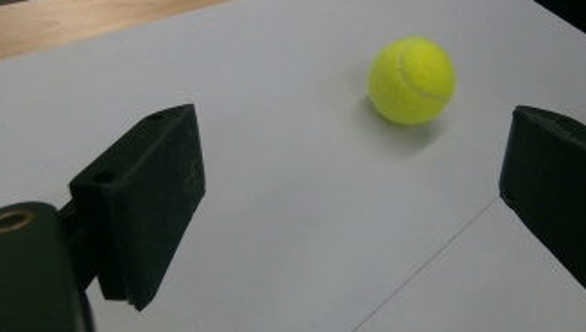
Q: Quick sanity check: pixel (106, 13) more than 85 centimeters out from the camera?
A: No
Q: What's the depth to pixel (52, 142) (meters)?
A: Around 0.265 meters.
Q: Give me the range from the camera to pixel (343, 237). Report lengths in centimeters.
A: 24.7 centimeters, roughly.
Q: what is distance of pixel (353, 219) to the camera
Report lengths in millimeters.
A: About 255 millimeters from the camera.
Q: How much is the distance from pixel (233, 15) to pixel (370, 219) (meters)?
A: Around 0.240 meters, point to point.
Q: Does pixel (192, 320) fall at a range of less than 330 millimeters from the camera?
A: Yes
